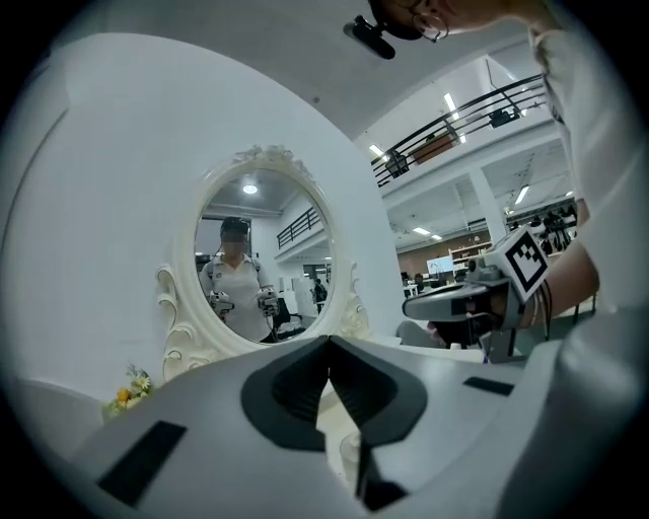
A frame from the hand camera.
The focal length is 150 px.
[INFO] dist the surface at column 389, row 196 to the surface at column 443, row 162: 1.14m
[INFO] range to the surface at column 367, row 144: 3.53m
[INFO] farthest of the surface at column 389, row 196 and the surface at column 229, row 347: The surface at column 389, row 196
